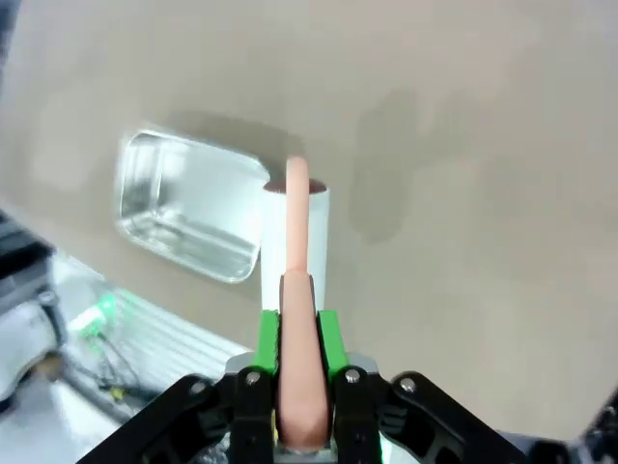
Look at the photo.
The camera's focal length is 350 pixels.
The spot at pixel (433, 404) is 258 mm above the table.
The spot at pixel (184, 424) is 283 mm above the table.
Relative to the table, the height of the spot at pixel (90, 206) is 0 mm.
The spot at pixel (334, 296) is 0 mm above the table.
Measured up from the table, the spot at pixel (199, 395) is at 273 mm.
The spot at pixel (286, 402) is 261 mm above the table.
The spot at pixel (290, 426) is 267 mm above the table.
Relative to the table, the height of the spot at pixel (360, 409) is 265 mm.
